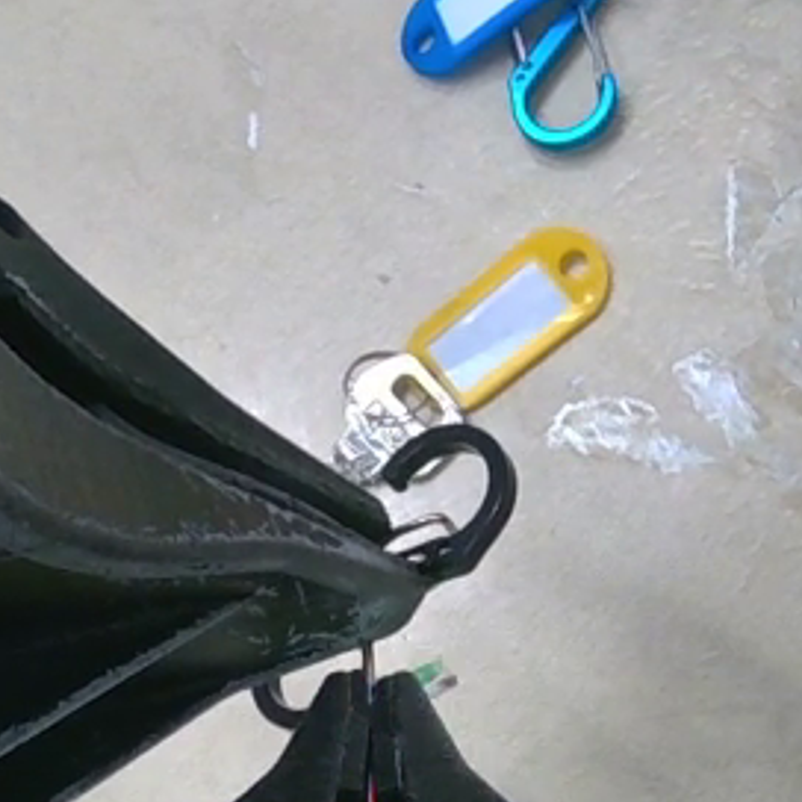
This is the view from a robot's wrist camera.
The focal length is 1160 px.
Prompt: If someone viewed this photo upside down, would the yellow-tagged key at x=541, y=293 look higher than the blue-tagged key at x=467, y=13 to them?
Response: yes

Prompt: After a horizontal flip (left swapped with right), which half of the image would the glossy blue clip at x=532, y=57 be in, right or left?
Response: left

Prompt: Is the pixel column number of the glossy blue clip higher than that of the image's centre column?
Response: yes

